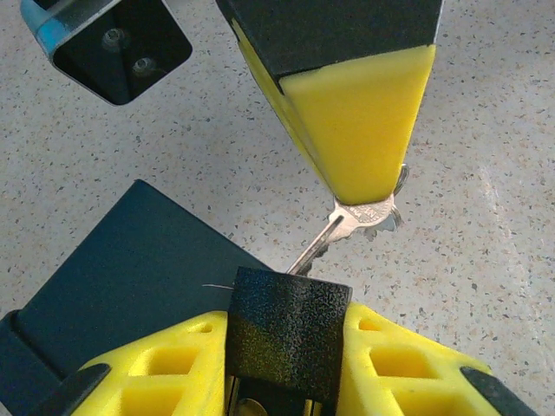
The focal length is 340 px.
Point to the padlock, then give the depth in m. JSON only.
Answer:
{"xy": [290, 334], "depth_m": 0.083}

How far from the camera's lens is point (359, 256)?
225 millimetres

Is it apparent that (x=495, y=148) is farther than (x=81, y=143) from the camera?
No

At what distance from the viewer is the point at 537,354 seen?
192mm

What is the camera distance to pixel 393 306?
0.693 feet

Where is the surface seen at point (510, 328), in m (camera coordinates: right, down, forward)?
(0.138, 0.072, 0.198)

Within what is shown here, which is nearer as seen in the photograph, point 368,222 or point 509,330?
point 368,222

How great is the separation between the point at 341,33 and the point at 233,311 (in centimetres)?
7.2

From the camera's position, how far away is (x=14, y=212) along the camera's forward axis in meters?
0.273

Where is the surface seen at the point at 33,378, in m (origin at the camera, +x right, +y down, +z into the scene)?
(-0.069, 0.048, 0.094)

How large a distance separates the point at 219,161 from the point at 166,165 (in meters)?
0.044

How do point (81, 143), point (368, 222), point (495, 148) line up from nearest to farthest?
point (368, 222)
point (495, 148)
point (81, 143)

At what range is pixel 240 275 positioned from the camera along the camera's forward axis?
90mm

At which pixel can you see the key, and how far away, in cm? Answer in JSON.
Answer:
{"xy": [342, 227], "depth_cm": 9.4}

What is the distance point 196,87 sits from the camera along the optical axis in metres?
0.293

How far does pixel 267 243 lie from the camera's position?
0.775 ft

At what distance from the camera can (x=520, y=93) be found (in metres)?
0.250

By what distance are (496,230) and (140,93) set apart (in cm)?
22.5

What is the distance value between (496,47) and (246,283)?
0.971ft
